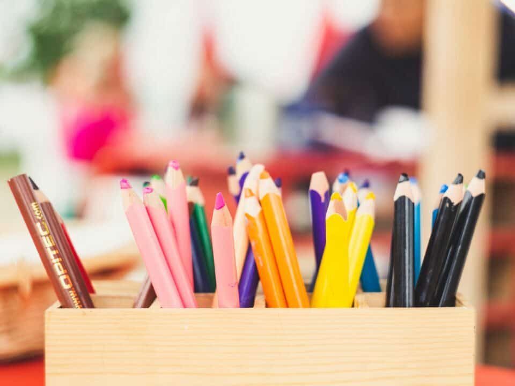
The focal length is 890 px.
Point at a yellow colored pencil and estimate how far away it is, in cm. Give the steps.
Position in the image: (333, 259)
Edges: (329, 306), (339, 194)
Span in the image = sqrt((339 - 329)**2 + (306 - 194)**2) = 112 px
Real span ~ 5.4 cm
Depth = focal length * real span / span in the image = 890 * 5.4 / 112 = 42.9 cm
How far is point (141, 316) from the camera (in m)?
0.422
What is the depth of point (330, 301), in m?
0.433
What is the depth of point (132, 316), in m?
0.422
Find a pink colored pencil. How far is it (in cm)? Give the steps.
Position in the image: (179, 214)
Edges: (171, 161), (191, 288)
Span in the image = sqrt((191 - 171)**2 + (288 - 161)**2) = 129 px
Real span ~ 6.4 cm
Depth = focal length * real span / span in the image = 890 * 6.4 / 129 = 44.2 cm
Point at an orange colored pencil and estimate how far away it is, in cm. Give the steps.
Position in the image: (282, 242)
Edges: (263, 171), (299, 306)
Span in the image = sqrt((299 - 263)**2 + (306 - 171)**2) = 140 px
Real span ~ 6.8 cm
Depth = focal length * real span / span in the image = 890 * 6.8 / 140 = 43.2 cm
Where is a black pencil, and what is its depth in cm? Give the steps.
Position in the image: (460, 243)
Edges: (441, 306), (482, 170)
Span in the image = sqrt((482 - 441)**2 + (306 - 170)**2) = 142 px
Real span ~ 6.9 cm
Depth = focal length * real span / span in the image = 890 * 6.9 / 142 = 43.2 cm
